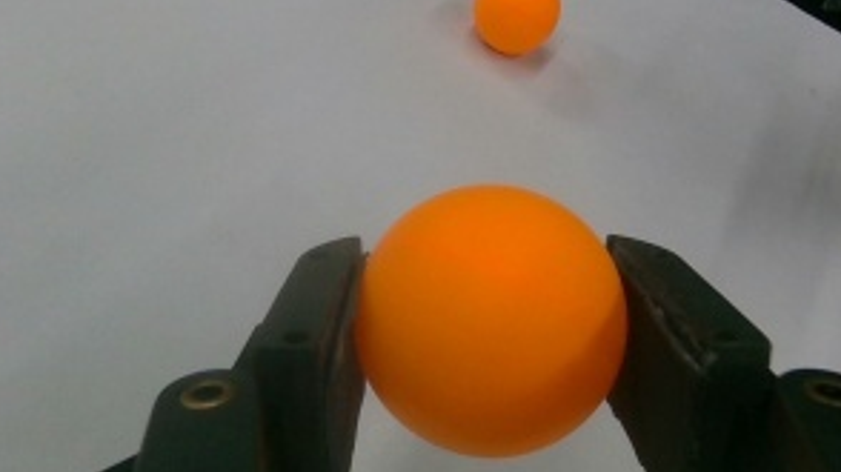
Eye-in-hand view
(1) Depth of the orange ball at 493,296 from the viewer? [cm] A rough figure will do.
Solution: 7 centimetres.
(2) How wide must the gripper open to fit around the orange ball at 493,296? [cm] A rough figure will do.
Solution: 3 centimetres.
